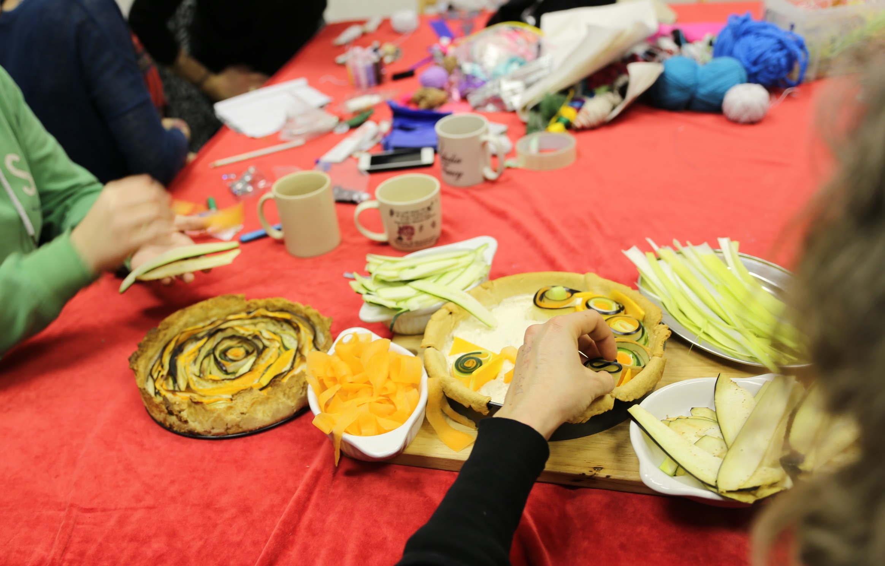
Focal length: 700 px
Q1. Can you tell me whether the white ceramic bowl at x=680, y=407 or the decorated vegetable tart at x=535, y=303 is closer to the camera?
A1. the white ceramic bowl

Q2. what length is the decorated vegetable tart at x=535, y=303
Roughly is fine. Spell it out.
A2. ten inches

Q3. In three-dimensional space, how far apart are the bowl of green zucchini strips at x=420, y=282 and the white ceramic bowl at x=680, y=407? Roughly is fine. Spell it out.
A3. twelve inches

